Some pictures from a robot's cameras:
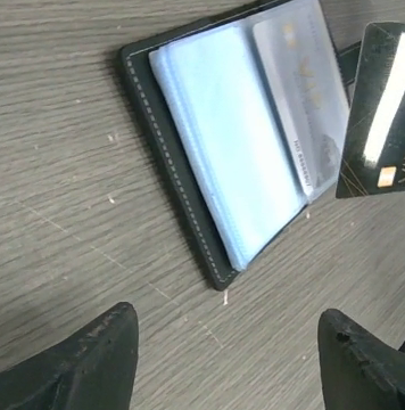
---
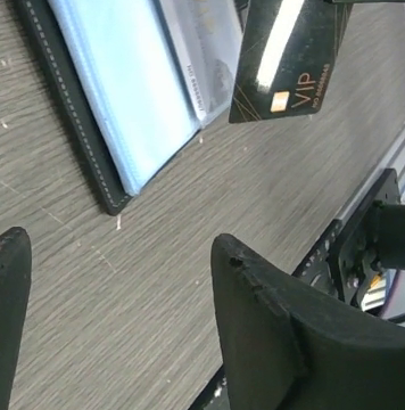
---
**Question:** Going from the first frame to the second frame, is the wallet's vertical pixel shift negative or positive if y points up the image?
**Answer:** positive

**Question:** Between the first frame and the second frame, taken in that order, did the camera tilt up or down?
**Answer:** down

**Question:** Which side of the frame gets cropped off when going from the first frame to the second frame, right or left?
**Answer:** left

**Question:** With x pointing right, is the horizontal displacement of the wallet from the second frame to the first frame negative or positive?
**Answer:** positive

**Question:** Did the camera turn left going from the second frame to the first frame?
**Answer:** yes

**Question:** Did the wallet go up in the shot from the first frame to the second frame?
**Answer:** yes

